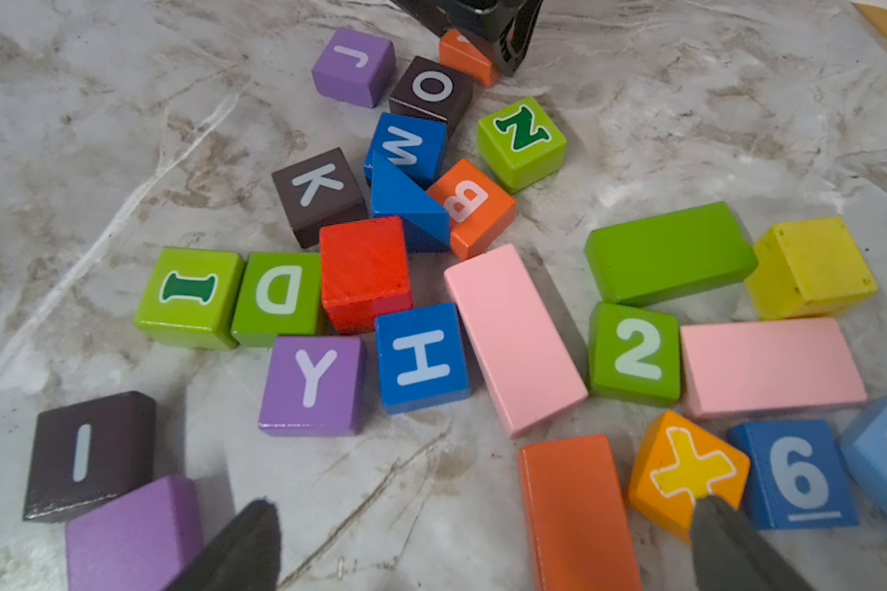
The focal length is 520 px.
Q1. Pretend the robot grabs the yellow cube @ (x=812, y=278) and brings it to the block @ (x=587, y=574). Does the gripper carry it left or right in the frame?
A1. left

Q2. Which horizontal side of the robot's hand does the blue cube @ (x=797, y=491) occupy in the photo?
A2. right

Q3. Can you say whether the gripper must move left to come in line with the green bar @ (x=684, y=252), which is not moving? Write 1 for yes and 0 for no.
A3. 0

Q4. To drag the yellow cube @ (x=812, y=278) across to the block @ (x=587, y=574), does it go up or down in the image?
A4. down

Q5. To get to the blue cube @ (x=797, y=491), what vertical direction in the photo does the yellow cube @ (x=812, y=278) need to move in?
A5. down

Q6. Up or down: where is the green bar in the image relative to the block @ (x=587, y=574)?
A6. up

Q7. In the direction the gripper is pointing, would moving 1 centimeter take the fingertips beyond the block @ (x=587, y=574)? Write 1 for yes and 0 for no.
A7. 0

